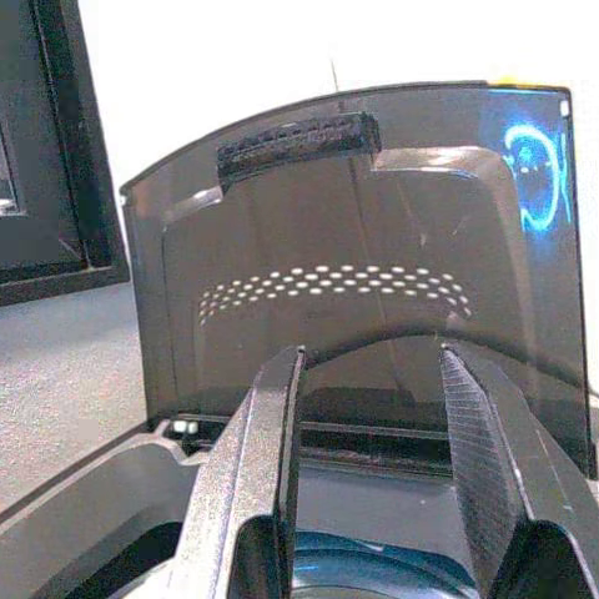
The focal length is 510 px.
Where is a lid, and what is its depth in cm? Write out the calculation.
Pixel: (366, 227)
Edge pixels: (343, 94), (362, 424)
Apparent size = √((362 - 343)² + (424 - 94)²) = 331 px
Physical size ≈ 27.8 cm
Distance from the camera = focal length × physical size / apparent size = 510 × 27.8 / 331 = 42.8 cm
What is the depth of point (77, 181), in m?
0.693
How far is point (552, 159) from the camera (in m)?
0.343
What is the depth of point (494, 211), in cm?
36.4
